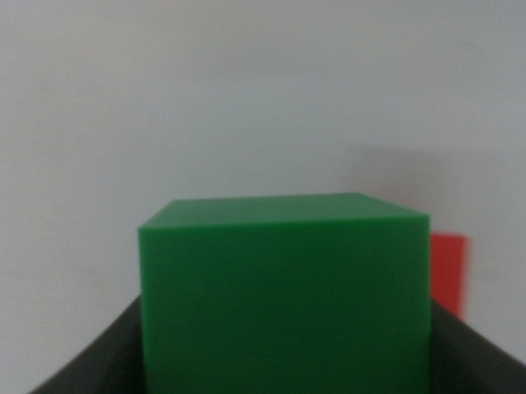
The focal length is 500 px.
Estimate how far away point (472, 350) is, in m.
0.085
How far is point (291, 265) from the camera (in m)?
0.104
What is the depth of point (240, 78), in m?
0.271
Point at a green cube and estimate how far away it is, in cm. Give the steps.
Position in the image: (284, 292)
Opposite edges: (142, 296), (429, 296)
Size in pixels = 429 - 142 = 287 px
True size ≈ 5.9 cm
Distance from the camera = focal length × true size / size in pixels = 500 × 5.9 / 287 = 10.3 cm
